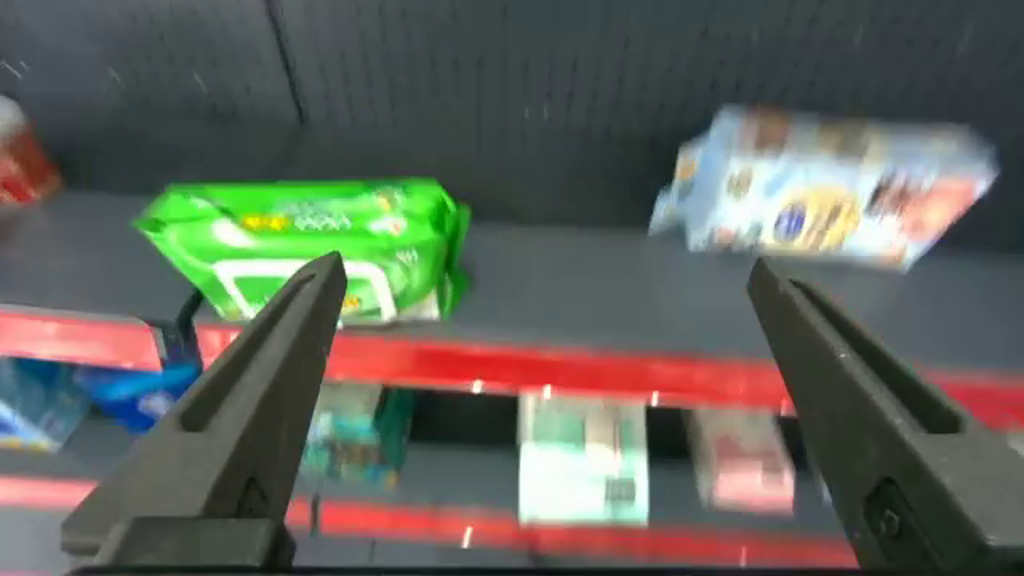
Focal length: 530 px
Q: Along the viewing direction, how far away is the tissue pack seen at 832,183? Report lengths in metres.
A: Approx. 0.412 m
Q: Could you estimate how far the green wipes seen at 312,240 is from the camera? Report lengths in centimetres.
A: Approx. 34.5 cm
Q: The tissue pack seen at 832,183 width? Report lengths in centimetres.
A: Approx. 11.7 cm
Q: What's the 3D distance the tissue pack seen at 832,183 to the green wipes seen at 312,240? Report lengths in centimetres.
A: Approx. 39.2 cm
